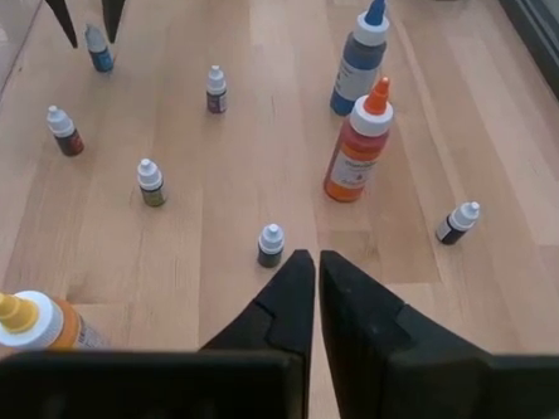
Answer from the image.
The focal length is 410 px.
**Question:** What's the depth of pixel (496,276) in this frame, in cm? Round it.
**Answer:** 33

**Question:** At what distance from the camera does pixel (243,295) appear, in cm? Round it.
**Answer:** 30

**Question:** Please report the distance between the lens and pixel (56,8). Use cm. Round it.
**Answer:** 34

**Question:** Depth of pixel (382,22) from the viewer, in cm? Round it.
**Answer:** 33

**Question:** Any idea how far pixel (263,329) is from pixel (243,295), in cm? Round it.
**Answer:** 24

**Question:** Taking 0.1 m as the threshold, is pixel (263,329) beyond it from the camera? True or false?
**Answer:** false

